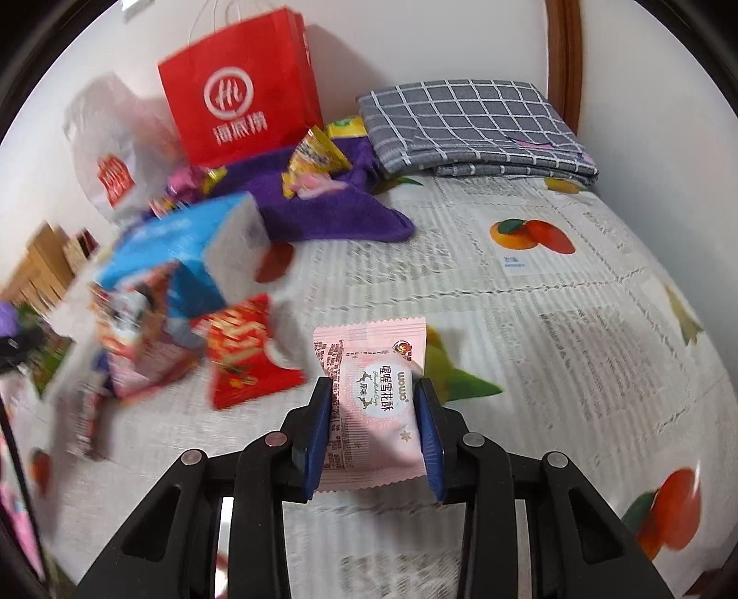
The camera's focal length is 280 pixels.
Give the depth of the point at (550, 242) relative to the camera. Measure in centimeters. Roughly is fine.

Looks like 20cm.

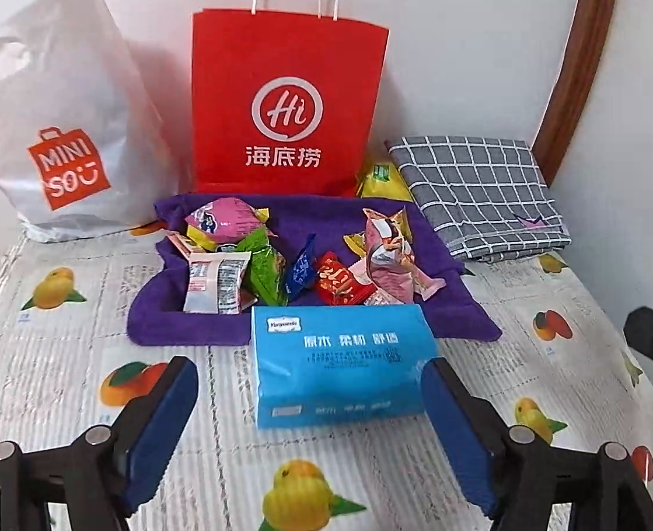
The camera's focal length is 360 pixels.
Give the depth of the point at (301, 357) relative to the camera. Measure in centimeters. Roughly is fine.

Looks like 26cm.

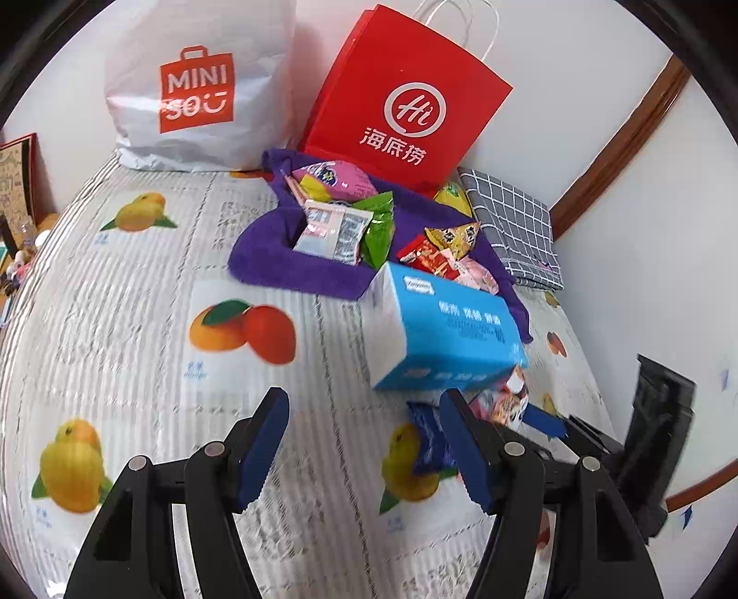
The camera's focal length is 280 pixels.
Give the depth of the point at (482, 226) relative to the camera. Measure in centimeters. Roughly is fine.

Looks like 44cm.

